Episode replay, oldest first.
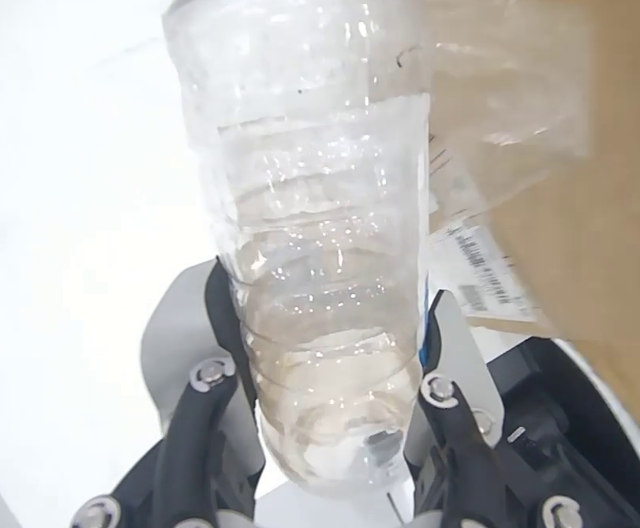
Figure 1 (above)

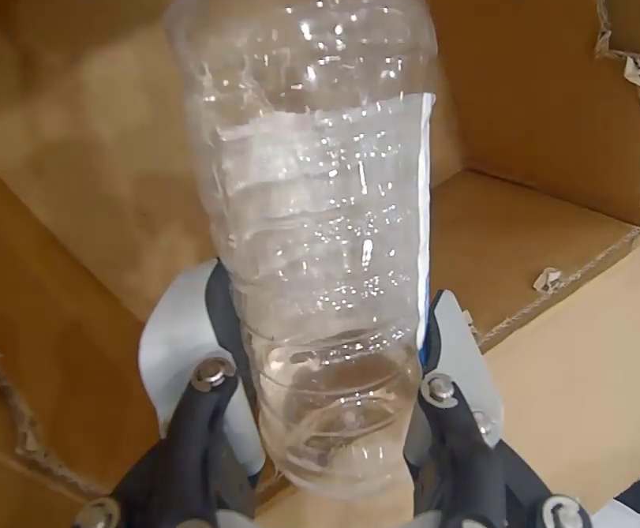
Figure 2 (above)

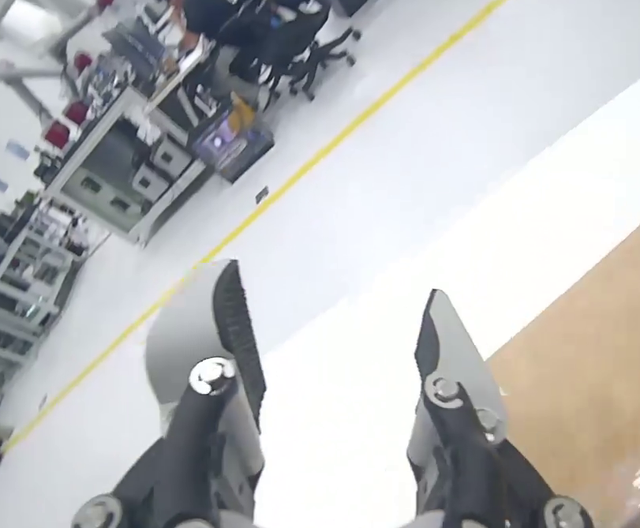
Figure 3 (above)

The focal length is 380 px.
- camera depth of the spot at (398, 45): 2420 mm.
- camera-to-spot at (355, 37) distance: 2880 mm.
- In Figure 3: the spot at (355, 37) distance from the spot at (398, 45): 597 mm.
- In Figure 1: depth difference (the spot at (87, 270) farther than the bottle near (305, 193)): 257 mm.
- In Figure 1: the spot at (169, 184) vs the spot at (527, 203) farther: The spot at (169, 184).
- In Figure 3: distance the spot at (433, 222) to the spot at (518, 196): 948 mm.
